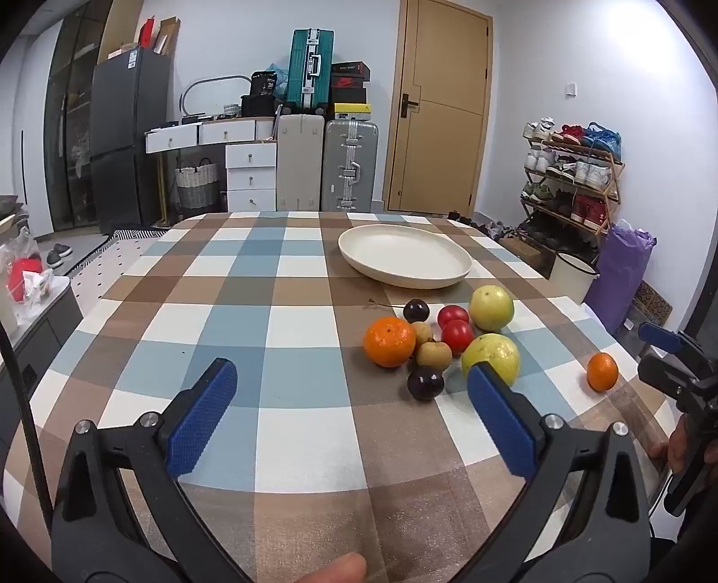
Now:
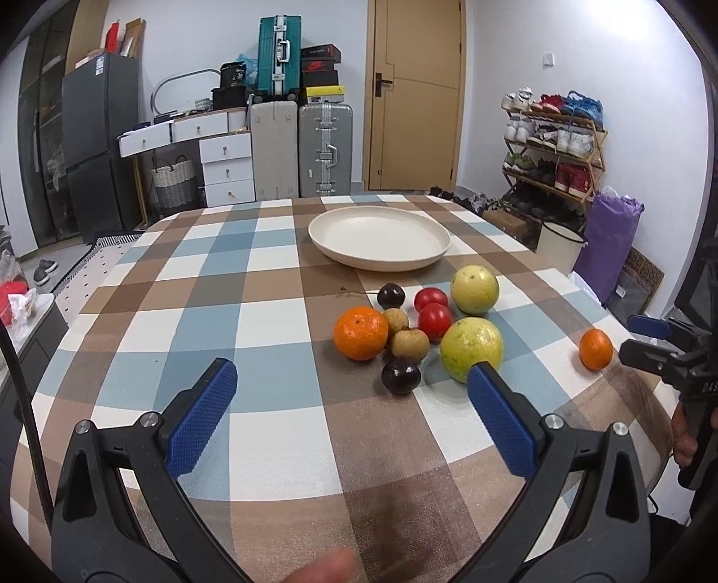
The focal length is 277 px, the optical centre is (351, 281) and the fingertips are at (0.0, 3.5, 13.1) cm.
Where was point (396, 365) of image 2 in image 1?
[422, 373]
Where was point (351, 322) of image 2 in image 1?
[382, 331]
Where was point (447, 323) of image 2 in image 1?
[469, 338]
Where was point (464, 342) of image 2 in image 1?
[486, 355]
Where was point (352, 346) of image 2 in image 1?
[382, 353]
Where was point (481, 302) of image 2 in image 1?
[496, 319]
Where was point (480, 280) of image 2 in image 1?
[496, 297]
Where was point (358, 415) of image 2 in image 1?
[383, 416]
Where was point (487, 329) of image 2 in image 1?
[506, 344]
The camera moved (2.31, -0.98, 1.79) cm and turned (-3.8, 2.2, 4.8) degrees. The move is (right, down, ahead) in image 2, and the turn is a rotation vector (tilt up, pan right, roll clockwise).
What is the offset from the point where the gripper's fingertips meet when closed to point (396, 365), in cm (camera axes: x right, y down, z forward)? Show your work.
In image 1: (422, 373)
Lens distortion: too large to triangulate
Depth by eye: about 22.8 cm
Right of the camera: about 3.9 cm
Down from the camera: about 7.2 cm
From the fingertips = (right, down, depth) - fingertips = (3.9, 7.2, 22.8) - (0.0, 3.5, 13.1) = (3.9, 3.7, 9.7) cm
Between the fingers? no
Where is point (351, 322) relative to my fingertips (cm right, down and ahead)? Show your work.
In image 1: (382, 331)
Lens distortion: small
Without the rotation = (382, 331) rotated by (3.8, -2.2, -4.8) degrees = (374, 310)
Shift in x = 374 - 351 = 23 px
Pixels from centre = 374 - 351 = 23 px
Depth = (focal length * move right - pixels from centre * move ahead) / shift = (277 * 2.31 - 23 * 1.79) / 23 = (639.87 - 41.17) / 23 = 598.7 / 23 = 26.0 cm
Right of the camera = (x - centre x) * depth / focal length = (351 - 351) * 26.0 / 277 = 0.0 cm
Down from the camera = (y - centre y) * depth / focal length = (322 - 281) * 26.0 / 277 = 3.8 cm
From the fingertips = (right, down, depth) - fingertips = (0.0, 3.8, 26.0) - (0.0, 3.5, 13.1) = (0.0, 0.3, 12.9) cm
Between the fingers? no
